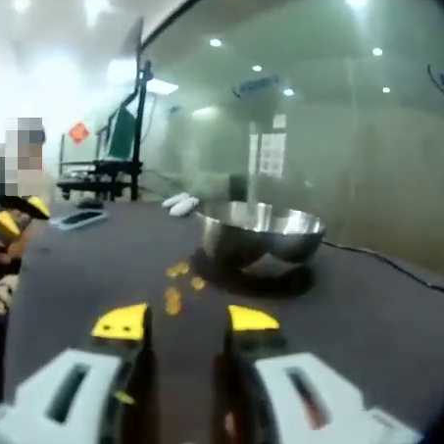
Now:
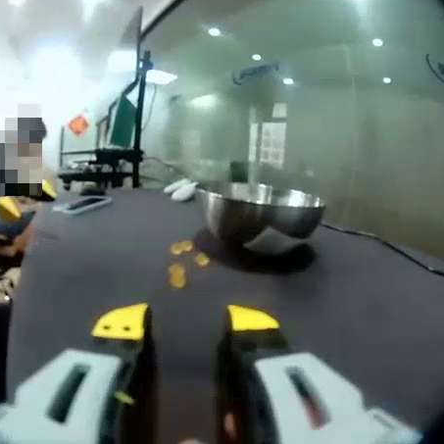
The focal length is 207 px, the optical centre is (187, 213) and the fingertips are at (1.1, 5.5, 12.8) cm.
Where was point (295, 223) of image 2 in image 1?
[294, 250]
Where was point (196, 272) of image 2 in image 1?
[192, 295]
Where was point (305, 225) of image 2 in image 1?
[304, 251]
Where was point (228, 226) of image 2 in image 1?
[225, 251]
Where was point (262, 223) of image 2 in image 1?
[260, 249]
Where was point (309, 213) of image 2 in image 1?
[308, 239]
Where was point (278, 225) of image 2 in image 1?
[277, 252]
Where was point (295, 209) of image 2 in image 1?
[293, 236]
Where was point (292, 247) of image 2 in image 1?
[291, 269]
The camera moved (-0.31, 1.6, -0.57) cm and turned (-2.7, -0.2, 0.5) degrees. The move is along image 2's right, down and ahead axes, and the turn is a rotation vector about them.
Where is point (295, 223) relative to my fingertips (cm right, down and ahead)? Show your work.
Same point in image 1: (294, 250)
Lens distortion: too large to triangulate
Depth: about 20.6 cm
Right of the camera: about 12.0 cm
Down from the camera: about 1.2 cm
Offset = (right, down, depth) - fingertips = (12.0, 1.2, 20.6) - (1.1, 5.5, 12.8) = (10.9, -4.3, 7.8) cm
Would closing now pinch that exact spot? no
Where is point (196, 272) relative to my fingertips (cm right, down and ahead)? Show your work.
Same point in image 1: (192, 295)
Lens distortion: too large to triangulate
Depth: about 23.6 cm
Right of the camera: about 1.1 cm
Down from the camera: about 6.9 cm
Offset = (right, down, depth) - fingertips = (1.1, 6.9, 23.6) - (1.1, 5.5, 12.8) = (0.0, 1.4, 10.8) cm
Would closing now pinch that exact spot? no
